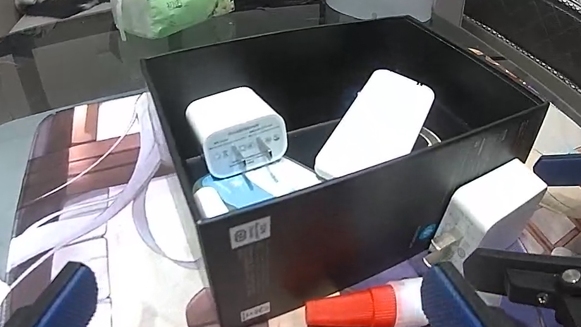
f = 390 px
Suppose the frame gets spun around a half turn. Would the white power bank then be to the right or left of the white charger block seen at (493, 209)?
right
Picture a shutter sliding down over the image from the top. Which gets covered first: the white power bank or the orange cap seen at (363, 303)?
the white power bank
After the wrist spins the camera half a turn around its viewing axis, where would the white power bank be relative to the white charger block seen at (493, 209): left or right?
right
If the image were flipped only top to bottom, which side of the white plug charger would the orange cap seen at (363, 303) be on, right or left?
right
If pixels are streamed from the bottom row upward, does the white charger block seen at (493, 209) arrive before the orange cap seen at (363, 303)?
no
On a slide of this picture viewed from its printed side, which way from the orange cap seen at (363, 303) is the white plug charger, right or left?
left
